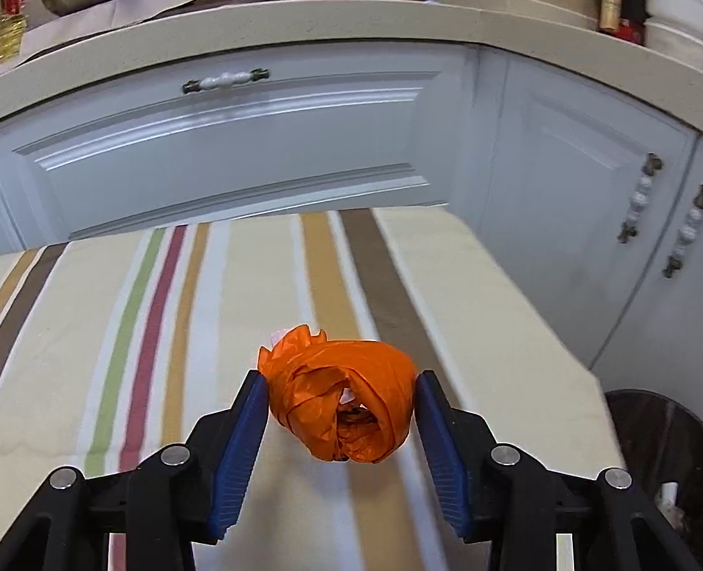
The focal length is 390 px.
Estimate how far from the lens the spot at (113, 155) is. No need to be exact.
18 inches.

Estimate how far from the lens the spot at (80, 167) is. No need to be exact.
18 inches.

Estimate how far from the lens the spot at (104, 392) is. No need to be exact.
7 inches.

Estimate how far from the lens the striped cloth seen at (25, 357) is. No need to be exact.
8 inches.

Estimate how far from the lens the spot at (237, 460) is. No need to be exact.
3 inches.

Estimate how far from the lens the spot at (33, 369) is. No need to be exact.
7 inches.

